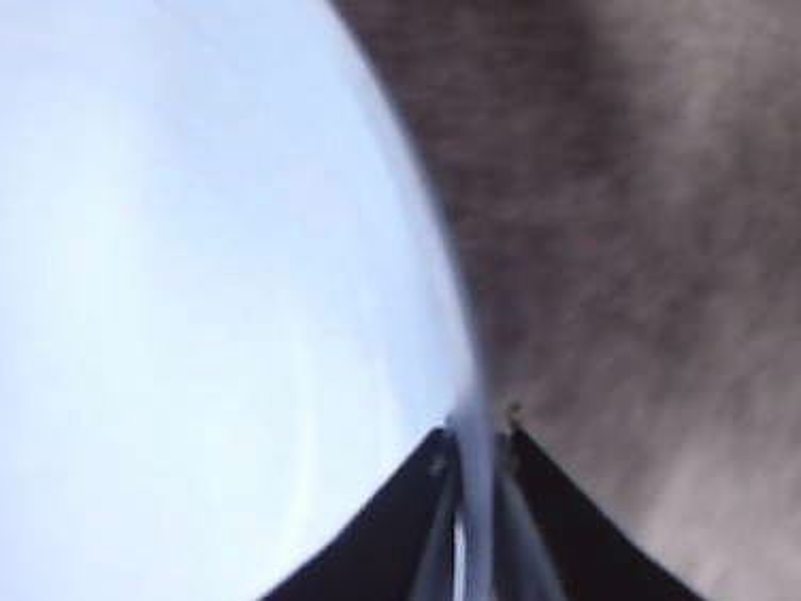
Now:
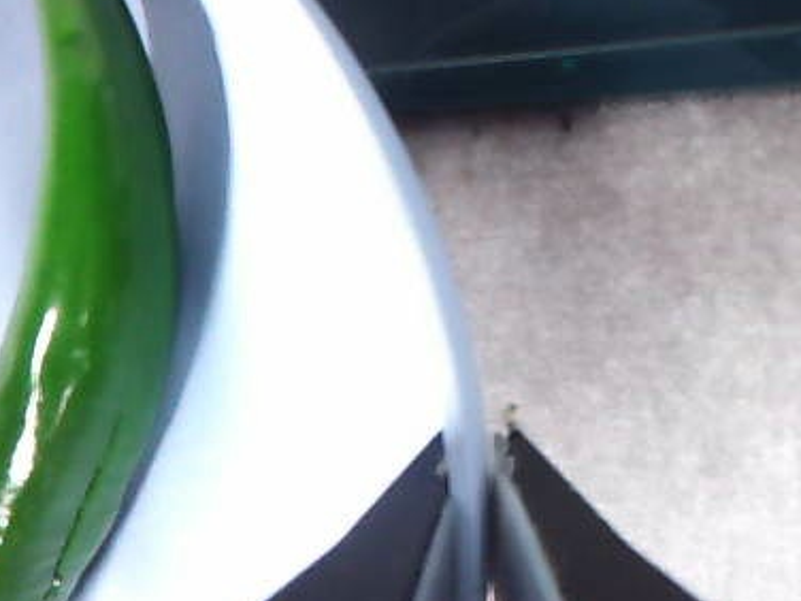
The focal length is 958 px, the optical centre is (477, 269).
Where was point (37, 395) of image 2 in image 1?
out of view
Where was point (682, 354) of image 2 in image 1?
[559, 250]
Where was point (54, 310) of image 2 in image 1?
out of view
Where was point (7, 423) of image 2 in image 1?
out of view
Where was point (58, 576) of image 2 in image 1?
out of view
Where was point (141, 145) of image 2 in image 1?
out of view
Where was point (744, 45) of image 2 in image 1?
out of view
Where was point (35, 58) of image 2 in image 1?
out of view
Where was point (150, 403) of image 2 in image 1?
out of view
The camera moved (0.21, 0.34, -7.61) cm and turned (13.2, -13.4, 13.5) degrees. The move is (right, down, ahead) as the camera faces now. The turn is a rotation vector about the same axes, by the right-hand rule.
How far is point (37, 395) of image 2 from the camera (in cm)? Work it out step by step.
In image 1: out of view, so can't triangulate
Depth by eye: about 15.0 cm
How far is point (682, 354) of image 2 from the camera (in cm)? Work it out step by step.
In image 1: (559, 250)
Lens distortion: small
Corrected for the turn = (559, 250) rotated by (-13.2, 13.4, -13.5) degrees = (817, 429)
Disparity in x = 817 - 682 = 135 px
Pixels from centre = 817 - 477 = 340 px
Depth = (focal length * move right - pixels from centre * move ahead) / disparity = (958 * 0.21 - 340 * (-7.61)) / 135 = (201.18 - (-2587.4)) / 135 = 2788.58 / 135 = 20.7 cm
